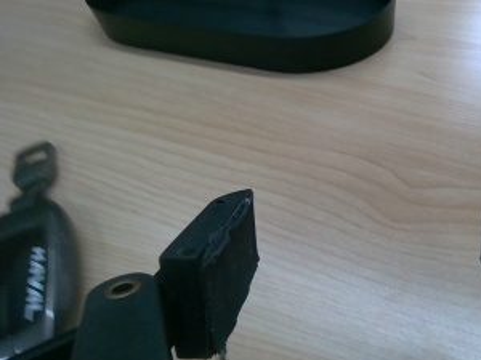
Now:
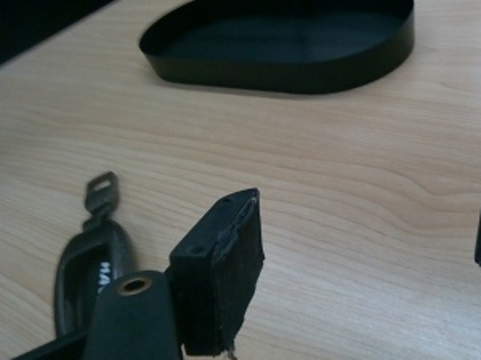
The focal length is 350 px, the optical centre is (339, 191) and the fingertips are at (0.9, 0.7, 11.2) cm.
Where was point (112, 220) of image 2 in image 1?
[48, 198]
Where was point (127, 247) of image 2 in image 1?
[67, 230]
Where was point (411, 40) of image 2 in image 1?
[391, 25]
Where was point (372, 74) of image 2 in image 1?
[351, 57]
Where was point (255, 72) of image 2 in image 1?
[223, 43]
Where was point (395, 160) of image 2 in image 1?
[373, 149]
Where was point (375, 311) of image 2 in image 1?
[351, 308]
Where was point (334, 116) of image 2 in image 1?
[308, 97]
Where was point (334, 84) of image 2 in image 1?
[310, 63]
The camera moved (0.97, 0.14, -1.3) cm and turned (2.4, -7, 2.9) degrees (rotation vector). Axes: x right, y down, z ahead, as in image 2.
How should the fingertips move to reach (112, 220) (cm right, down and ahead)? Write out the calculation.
In image 1: (48, 198)
Lens distortion: small
Without the rotation = (48, 198) rotated by (-2.4, 7, -2.9) degrees = (114, 224)
Shift in y = 224 - 220 = 4 px, too small to triangulate
Depth by eye ≈ 21.6 cm
Right of the camera ≈ -14.2 cm
Down from the camera ≈ 1.8 cm
Offset = (right, down, depth) - fingertips = (-14.2, 1.8, 21.6) - (0.9, 0.7, 11.2) = (-15.1, 1.1, 10.4) cm
Between the fingers? no
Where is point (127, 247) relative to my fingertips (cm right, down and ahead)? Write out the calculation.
In image 1: (67, 230)
Lens distortion: small
Without the rotation = (67, 230) rotated by (-2.4, 7, -2.9) degrees = (131, 253)
Shift in y = 253 - 247 = 6 px, too small to triangulate
Depth by eye ≈ 20.1 cm
Right of the camera = (x - centre x) * depth / focal length = (127 - 339) * 20.1 / 350 = -12.2 cm
Down from the camera = (y - centre y) * depth / focal length = (247 - 191) * 20.1 / 350 = 3.2 cm
Offset = (right, down, depth) - fingertips = (-12.2, 3.2, 20.1) - (0.9, 0.7, 11.2) = (-13.1, 2.5, 8.9) cm
Between the fingers? no
